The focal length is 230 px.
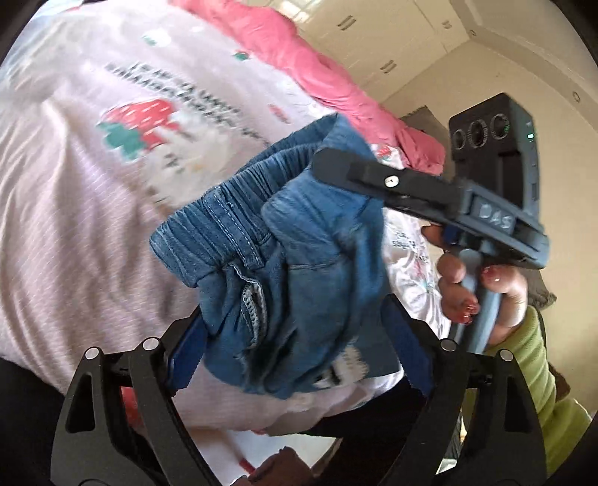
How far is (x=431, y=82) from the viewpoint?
201.5 cm

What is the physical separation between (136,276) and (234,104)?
0.293m

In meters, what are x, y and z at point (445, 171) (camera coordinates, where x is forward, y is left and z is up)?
(1.560, -1.213, 0.553)

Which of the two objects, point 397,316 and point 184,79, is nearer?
point 397,316

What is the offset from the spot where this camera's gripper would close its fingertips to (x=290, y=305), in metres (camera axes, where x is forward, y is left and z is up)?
(-0.020, 0.004, 0.001)

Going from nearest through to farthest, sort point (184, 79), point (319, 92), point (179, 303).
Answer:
point (179, 303) → point (184, 79) → point (319, 92)

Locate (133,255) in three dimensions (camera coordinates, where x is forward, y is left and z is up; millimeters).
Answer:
(119, 105, -11)

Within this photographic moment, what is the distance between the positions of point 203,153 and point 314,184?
16.9 centimetres

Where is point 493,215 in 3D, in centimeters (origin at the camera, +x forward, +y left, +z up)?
(6.7, -7.8, 0.9)

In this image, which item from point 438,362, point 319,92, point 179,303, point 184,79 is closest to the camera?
point 438,362

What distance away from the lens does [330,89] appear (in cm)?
74.4

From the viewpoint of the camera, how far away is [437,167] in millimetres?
1139

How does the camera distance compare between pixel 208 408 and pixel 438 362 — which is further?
pixel 208 408

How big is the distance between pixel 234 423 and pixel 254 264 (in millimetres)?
129

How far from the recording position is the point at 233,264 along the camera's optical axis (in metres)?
0.106

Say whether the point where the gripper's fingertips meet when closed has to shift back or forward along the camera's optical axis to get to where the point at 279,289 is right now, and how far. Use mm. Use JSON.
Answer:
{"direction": "back", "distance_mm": 22}

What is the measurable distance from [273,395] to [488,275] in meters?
0.177

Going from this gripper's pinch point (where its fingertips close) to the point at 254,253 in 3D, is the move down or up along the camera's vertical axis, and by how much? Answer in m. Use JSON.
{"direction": "up", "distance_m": 0.027}

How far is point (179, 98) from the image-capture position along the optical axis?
0.218m

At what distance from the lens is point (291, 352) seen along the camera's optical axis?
11.4 cm

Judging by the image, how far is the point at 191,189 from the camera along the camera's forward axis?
0.175 metres

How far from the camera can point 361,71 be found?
2223mm

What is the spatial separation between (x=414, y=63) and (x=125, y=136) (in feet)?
10.806

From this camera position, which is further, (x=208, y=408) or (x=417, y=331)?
(x=208, y=408)

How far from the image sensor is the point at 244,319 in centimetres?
10.6

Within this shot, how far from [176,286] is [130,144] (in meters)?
0.128

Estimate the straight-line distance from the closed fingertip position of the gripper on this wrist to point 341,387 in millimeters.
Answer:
138
